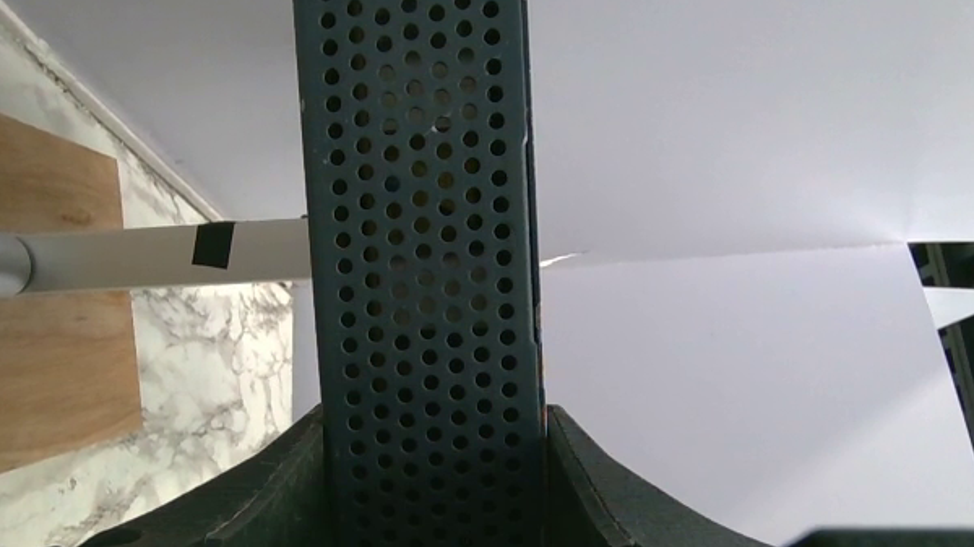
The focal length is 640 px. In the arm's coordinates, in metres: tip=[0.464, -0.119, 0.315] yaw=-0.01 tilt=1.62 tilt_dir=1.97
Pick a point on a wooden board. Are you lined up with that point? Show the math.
Wooden board: at (47, 387)
Going straight down, the gripper lands: left of the picture
Offset right in the picture: about 0.099 m
Offset up in the picture: about 0.231 m
Picture right, in the arm's axes = (cos(yaw), sin(yaw)) = (cos(-0.01), sin(-0.01)) = (1.000, -0.010)
Picture up, in the arm's axes = (-sin(yaw), cos(yaw)) = (0.010, 1.000)
Move = offset right * picture right + offset up * picture up = 0.099 * (1.000, -0.010) + 0.231 * (0.010, 1.000) = (0.101, 0.230) m
Target = tip + move = (0.464, -0.119) + (0.101, 0.230) = (0.565, 0.111) m
Distance to move = sqrt(0.101^2 + 0.230^2) = 0.251 m
Lined up (within 0.02 m)? 0.251 >= 0.02, so no
